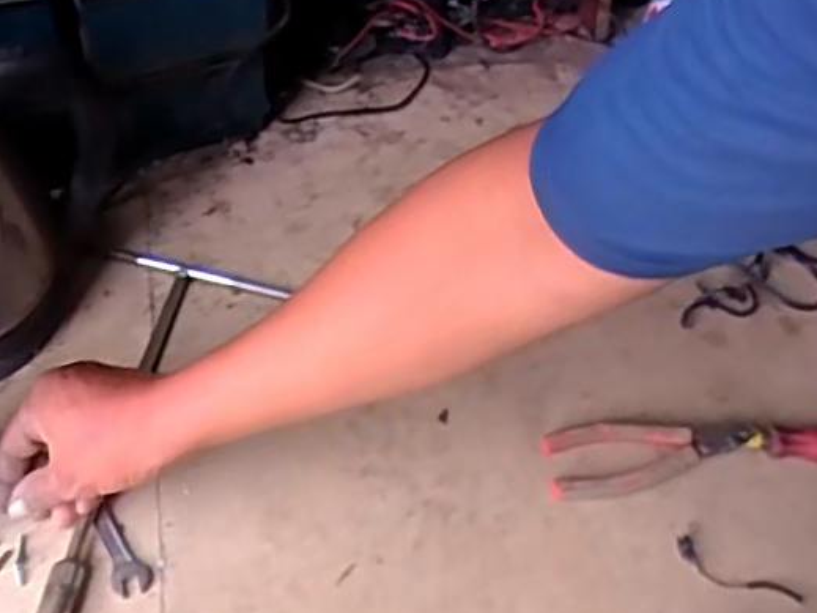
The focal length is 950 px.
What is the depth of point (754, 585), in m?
0.624
